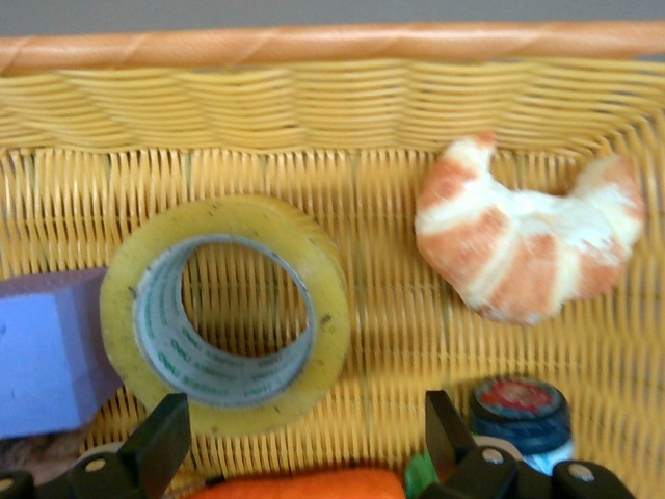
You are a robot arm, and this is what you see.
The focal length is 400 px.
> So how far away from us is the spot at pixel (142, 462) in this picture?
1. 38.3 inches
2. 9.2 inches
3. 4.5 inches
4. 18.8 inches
3. 4.5 inches
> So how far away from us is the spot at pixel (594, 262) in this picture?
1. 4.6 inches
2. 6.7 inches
2. 6.7 inches
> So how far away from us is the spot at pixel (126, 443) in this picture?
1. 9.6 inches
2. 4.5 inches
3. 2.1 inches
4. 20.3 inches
2. 4.5 inches
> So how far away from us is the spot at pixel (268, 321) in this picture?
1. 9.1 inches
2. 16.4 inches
1. 9.1 inches
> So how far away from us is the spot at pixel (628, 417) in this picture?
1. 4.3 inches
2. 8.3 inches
2. 8.3 inches
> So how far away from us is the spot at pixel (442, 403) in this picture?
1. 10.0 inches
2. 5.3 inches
2. 5.3 inches
